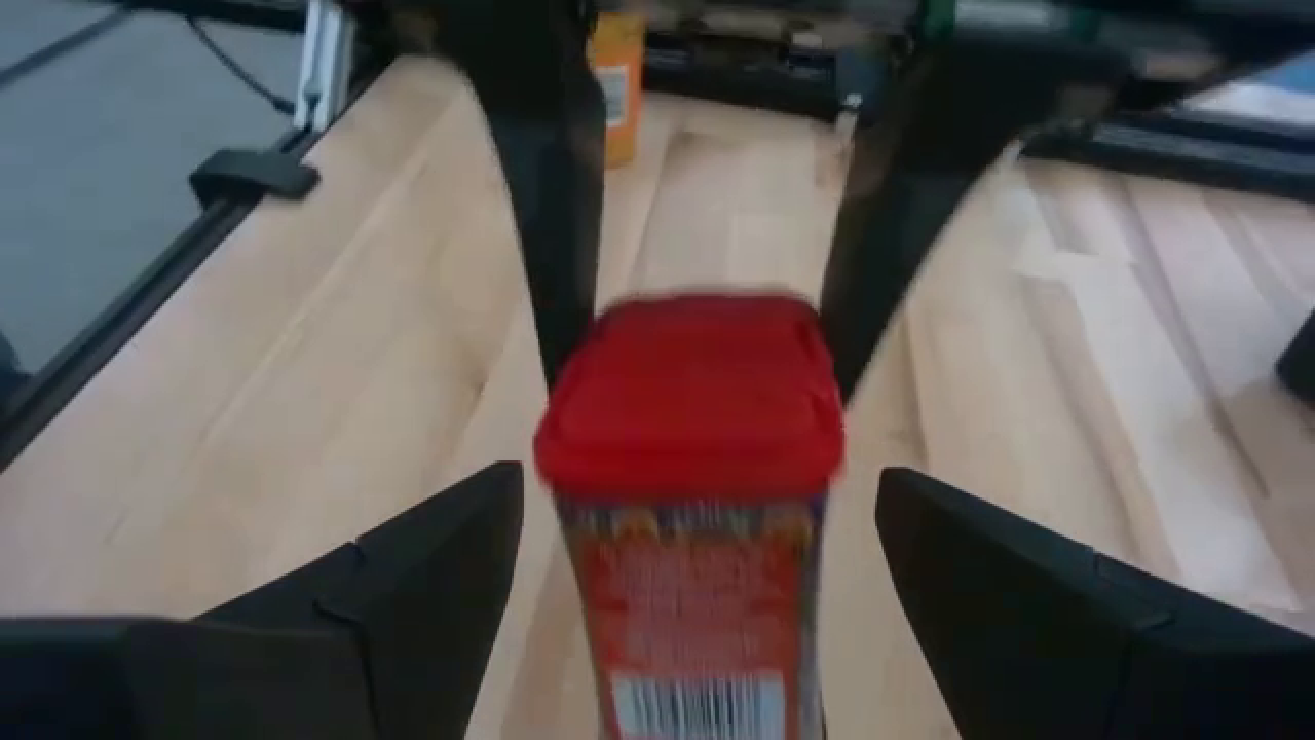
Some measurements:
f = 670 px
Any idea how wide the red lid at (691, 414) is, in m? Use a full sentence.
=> The breadth of the red lid at (691, 414) is about 0.045 m.
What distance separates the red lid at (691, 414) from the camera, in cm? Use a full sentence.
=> The red lid at (691, 414) sits 9.9 cm from the camera.
